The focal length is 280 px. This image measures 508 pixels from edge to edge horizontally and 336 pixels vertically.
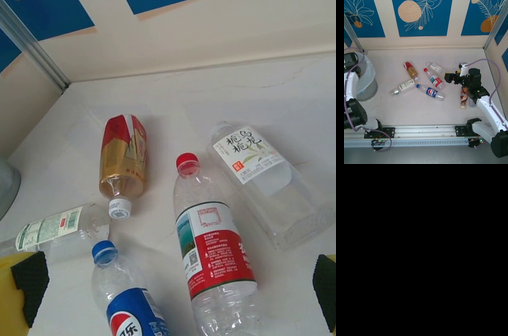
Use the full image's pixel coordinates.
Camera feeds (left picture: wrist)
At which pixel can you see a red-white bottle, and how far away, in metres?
[209, 248], 0.268 metres

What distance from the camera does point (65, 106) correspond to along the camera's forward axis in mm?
760

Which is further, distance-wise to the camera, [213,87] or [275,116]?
[213,87]

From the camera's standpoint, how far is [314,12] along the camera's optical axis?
0.425 metres

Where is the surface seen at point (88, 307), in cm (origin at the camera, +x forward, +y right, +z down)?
(35.5, -10.2, 17.9)

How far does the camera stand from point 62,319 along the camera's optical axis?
14.20 inches

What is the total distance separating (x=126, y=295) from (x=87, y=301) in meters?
0.112

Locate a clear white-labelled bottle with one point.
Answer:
(261, 178)

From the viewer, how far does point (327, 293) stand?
0.279ft

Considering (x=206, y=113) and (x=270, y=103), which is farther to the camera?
(x=206, y=113)

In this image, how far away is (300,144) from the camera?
14.27 inches

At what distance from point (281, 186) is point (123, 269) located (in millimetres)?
211

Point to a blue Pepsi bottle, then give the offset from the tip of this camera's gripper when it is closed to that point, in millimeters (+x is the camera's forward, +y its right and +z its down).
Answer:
(129,308), offset (172, -41, 102)

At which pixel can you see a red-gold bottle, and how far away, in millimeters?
[122, 157], 411 millimeters

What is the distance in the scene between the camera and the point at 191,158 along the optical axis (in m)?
0.377

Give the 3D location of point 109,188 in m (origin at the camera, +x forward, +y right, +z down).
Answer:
(0.401, -0.085, 0.029)

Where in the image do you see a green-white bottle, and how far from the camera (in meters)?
(52, 226), 0.376 meters

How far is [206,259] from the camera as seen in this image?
0.862ft

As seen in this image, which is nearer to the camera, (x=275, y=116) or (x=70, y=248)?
(x=70, y=248)

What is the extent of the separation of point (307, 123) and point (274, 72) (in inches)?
5.49

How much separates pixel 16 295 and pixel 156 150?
40.8 cm

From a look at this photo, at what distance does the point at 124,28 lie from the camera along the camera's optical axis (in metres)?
0.616
